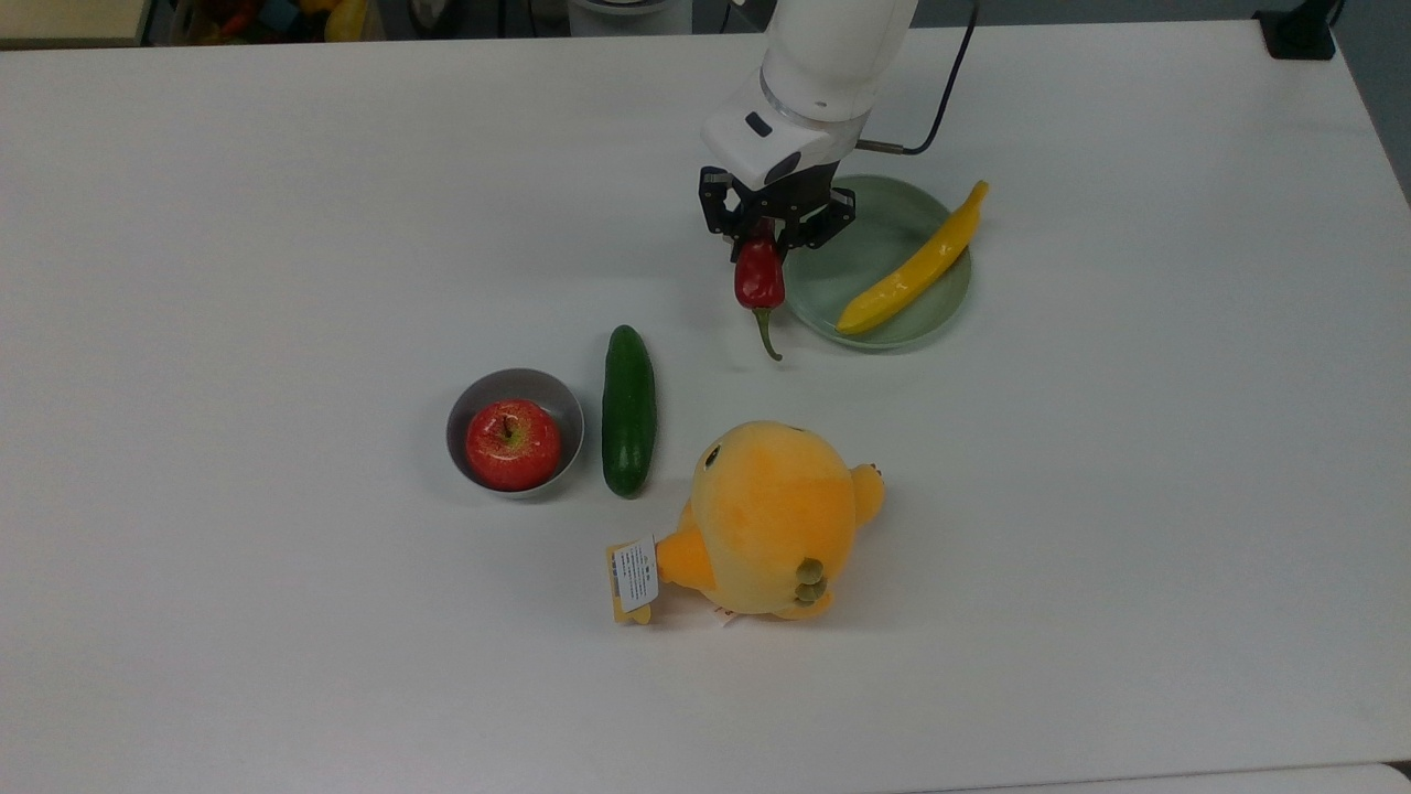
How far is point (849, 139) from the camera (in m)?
0.730
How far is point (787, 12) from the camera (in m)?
0.652
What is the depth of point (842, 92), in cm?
68.0
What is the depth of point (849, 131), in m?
0.718
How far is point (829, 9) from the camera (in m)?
0.622
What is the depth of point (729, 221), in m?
0.865
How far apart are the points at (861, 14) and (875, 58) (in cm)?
4.0
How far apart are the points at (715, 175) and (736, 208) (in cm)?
5.3
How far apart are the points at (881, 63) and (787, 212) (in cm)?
18.5
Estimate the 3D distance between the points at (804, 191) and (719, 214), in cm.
9.6
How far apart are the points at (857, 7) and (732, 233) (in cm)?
28.1
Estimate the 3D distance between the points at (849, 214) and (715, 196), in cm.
11.4
